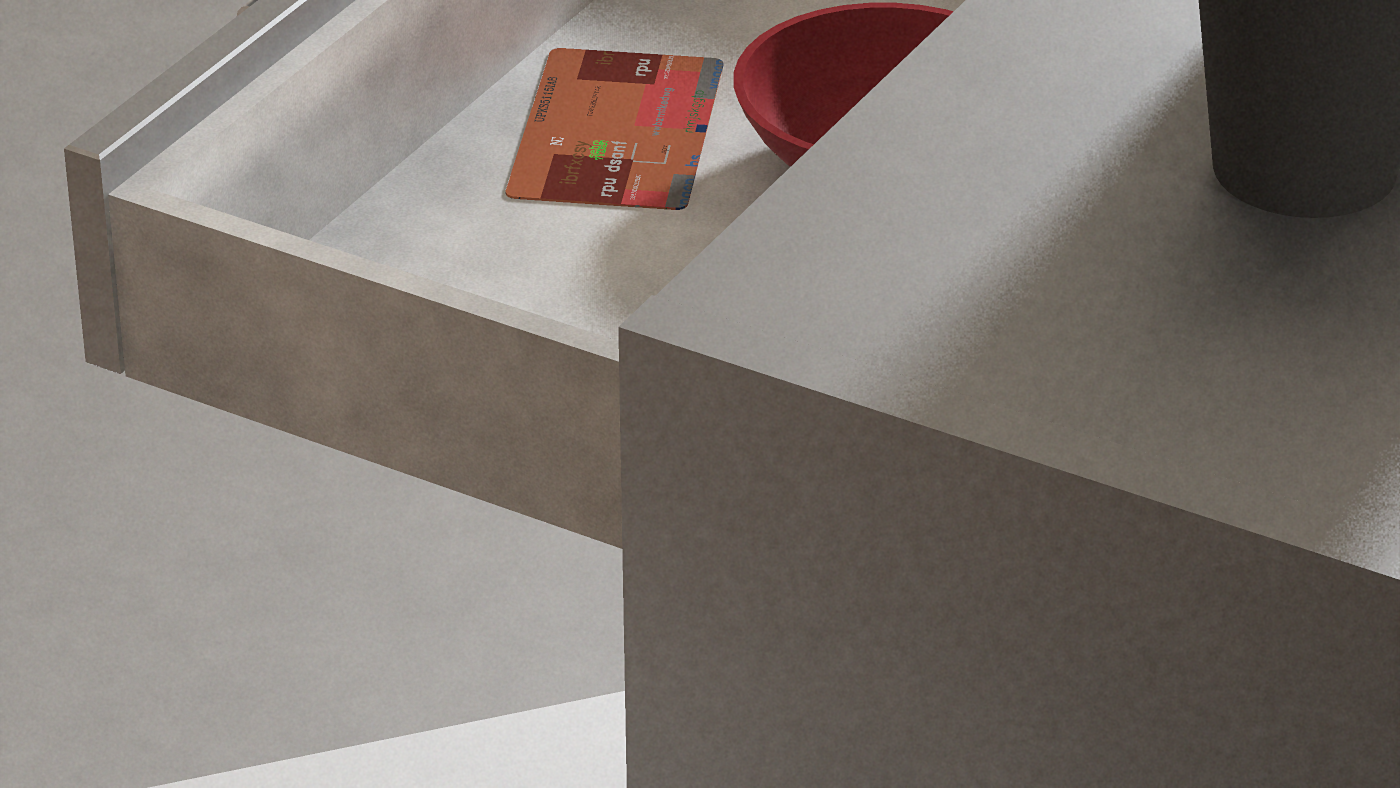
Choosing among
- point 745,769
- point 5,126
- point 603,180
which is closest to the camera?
point 745,769

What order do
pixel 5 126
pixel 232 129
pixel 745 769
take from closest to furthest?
pixel 745 769 < pixel 232 129 < pixel 5 126

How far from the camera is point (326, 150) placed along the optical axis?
1275mm

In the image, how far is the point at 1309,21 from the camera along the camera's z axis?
3.556ft

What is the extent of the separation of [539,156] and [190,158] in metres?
0.14

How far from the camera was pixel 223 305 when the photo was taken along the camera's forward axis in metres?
1.20

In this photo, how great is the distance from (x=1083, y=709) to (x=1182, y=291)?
0.356 feet

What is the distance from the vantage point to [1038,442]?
1045 millimetres

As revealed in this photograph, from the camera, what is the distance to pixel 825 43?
133.1 centimetres

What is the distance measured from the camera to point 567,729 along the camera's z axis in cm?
170.3

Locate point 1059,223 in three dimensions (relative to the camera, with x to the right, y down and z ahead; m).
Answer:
(0.091, -0.043, 1.124)

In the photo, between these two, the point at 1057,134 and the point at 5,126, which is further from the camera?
the point at 5,126

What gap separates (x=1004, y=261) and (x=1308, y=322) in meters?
0.08

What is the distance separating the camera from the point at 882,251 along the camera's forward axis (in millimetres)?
1114

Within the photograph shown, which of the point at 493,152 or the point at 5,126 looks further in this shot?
the point at 5,126

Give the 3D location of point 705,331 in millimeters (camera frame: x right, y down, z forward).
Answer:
(1, -15, 1084)

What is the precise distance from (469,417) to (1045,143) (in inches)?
6.59

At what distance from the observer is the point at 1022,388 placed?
1064 mm

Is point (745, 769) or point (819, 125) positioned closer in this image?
point (745, 769)

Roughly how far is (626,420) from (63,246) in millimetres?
2216

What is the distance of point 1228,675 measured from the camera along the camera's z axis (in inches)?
41.03

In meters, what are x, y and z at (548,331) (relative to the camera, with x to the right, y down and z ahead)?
(-0.039, -0.016, 1.141)

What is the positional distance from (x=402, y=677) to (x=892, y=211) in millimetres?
1752
